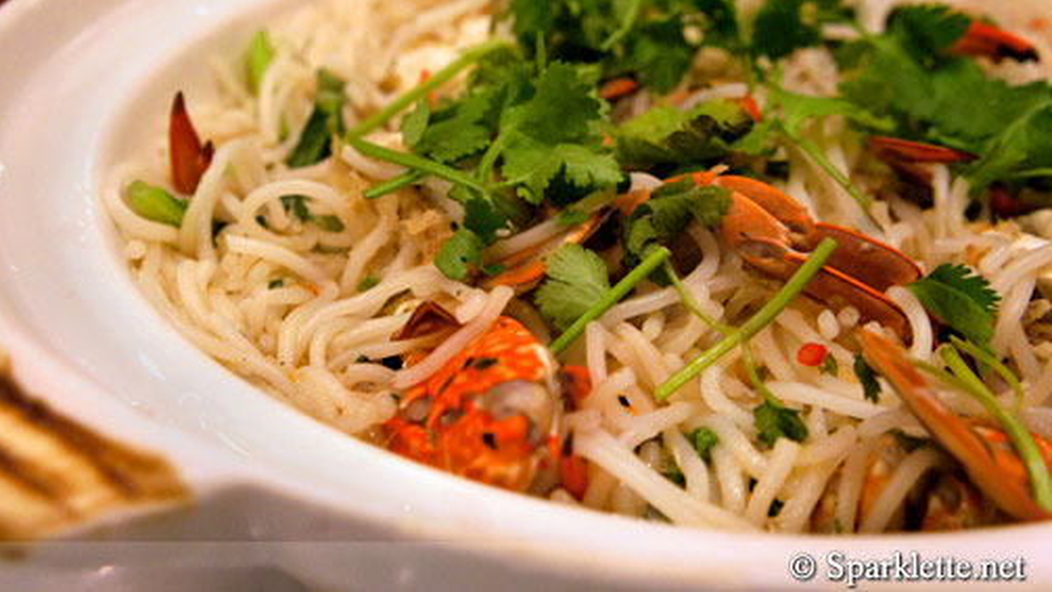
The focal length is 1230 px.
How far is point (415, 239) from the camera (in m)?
0.293
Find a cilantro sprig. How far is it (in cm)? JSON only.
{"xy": [498, 143], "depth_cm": 27.9}
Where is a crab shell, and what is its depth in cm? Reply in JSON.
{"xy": [486, 411], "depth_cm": 23.4}
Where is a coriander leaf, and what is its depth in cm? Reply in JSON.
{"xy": [557, 137], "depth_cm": 27.9}
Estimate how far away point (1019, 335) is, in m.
0.269
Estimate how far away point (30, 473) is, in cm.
20.6
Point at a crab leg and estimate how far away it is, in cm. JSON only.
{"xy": [797, 235], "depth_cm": 27.2}
